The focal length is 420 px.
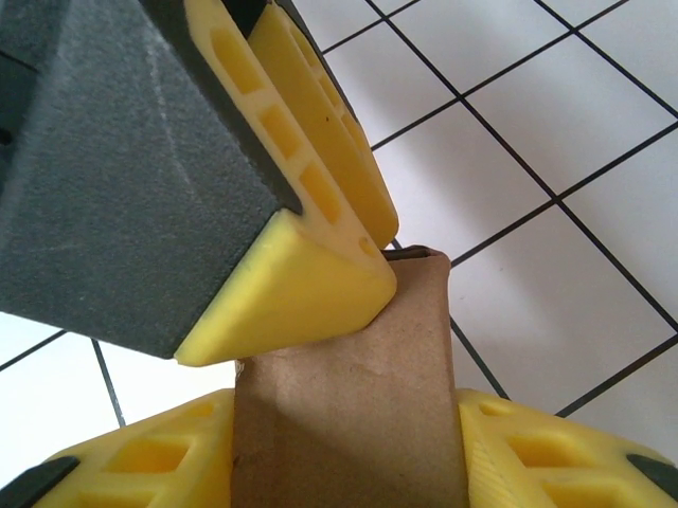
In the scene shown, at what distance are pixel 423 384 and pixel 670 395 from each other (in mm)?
210

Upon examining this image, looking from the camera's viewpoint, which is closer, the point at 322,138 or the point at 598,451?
the point at 598,451

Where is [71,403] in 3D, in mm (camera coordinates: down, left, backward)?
(91, 167, -259)

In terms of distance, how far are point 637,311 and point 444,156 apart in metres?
0.147

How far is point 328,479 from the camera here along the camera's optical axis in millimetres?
80

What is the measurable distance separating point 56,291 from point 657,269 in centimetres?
28.6

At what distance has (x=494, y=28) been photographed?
1.036 feet

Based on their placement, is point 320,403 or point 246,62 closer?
point 246,62

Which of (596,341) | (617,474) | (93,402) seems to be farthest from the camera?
(93,402)

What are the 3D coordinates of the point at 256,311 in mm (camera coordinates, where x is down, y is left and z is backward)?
(8, 12, -63)

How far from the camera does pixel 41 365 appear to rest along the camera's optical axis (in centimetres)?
27.1

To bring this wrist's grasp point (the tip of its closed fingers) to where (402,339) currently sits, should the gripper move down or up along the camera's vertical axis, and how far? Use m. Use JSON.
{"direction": "up", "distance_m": 0.018}

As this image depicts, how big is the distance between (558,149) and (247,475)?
0.276 m

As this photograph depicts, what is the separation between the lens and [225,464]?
0.248ft

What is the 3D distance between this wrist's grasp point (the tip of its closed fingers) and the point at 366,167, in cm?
5.8

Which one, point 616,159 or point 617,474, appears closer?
point 617,474

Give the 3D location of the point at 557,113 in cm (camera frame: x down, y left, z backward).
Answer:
(-9.9, -14.9, -28.3)

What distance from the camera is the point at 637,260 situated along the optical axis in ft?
0.792

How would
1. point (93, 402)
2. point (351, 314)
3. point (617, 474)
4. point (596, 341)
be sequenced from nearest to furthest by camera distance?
point (617, 474) < point (351, 314) < point (596, 341) < point (93, 402)

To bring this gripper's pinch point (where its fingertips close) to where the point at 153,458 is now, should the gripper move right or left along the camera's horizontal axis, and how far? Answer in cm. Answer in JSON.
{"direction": "left", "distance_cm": 3.5}

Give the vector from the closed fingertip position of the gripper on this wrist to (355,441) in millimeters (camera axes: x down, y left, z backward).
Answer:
(1, -1, 12)

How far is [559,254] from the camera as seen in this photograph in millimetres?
250

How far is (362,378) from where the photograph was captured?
8.5 cm

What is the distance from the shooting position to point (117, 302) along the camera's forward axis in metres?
0.063

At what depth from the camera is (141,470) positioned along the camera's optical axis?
0.072 m

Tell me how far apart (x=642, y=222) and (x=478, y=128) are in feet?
0.382

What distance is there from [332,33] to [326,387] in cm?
32.7
